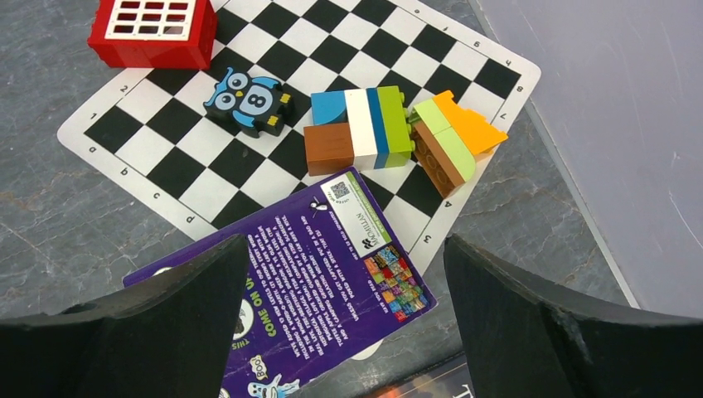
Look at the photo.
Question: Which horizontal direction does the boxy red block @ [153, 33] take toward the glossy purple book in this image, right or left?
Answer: Right

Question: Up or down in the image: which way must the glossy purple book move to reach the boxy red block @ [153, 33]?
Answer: Up

